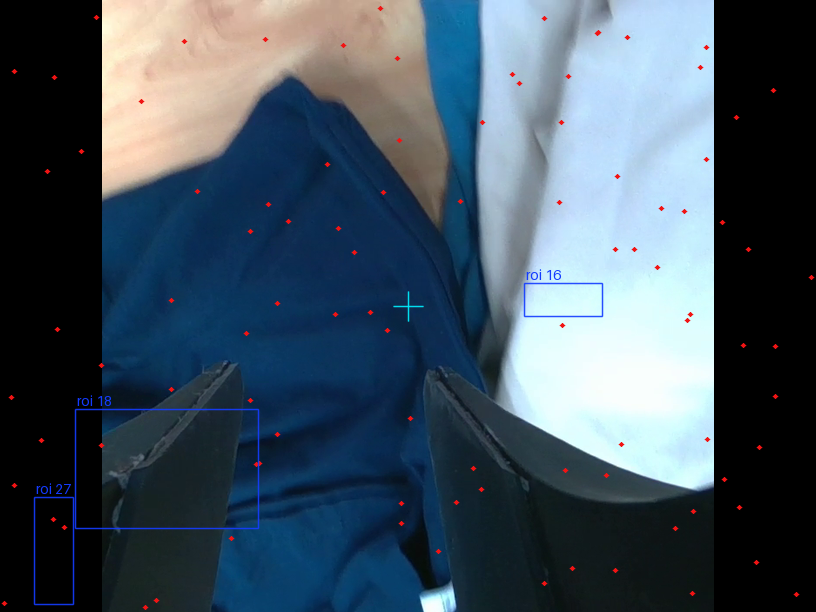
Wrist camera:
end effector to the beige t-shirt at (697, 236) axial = 5.6 centimeters
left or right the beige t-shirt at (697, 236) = right
